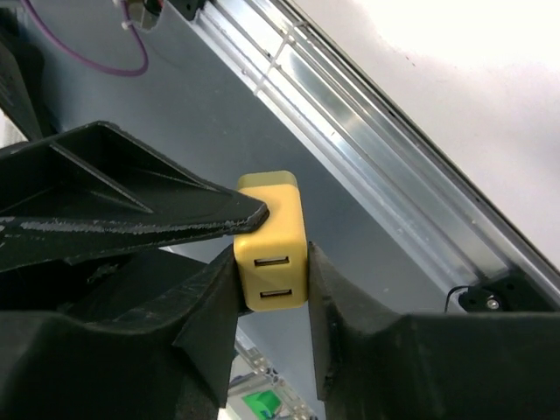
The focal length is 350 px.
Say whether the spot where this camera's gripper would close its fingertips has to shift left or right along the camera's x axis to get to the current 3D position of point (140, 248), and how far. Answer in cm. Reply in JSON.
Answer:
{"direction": "left", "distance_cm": 4.2}

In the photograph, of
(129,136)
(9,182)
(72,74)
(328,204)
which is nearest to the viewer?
(9,182)

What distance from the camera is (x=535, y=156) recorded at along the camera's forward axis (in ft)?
0.85

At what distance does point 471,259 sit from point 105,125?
326 millimetres

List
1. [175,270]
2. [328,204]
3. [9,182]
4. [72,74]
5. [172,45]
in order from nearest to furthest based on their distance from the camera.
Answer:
[9,182], [175,270], [328,204], [172,45], [72,74]

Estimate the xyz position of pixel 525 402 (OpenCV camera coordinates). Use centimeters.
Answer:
(2.0, 1.6, 2.9)

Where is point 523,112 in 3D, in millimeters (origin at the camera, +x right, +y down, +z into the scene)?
(176, -71, 252)

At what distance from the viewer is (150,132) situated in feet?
1.78

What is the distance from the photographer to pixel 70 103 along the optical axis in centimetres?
65.2

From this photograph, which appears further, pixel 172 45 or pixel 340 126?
pixel 172 45

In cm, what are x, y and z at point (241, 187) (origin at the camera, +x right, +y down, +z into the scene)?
(-1.9, -0.8, 14.3)

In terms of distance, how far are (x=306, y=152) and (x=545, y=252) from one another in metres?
0.24

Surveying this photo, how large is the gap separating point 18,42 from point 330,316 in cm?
78.7

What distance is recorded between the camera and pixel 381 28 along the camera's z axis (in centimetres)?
28.4

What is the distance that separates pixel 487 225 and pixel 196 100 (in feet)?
1.20

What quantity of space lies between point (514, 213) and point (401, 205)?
0.10 m

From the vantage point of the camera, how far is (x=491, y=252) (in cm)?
31.4

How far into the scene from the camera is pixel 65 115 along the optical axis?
689mm

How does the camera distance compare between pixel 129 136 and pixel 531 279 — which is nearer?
pixel 129 136

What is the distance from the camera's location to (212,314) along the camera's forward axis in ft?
0.28

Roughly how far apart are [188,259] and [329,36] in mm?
249

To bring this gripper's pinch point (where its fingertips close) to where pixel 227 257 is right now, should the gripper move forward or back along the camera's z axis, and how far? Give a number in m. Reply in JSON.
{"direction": "back", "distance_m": 0.028}

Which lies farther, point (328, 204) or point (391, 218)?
point (328, 204)

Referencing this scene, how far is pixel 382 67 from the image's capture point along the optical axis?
0.30 metres

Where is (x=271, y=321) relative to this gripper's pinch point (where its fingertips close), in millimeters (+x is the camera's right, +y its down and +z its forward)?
(-21, 178, 441)

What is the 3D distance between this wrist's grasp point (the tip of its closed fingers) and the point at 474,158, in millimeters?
221

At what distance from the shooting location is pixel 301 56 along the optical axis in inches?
13.19
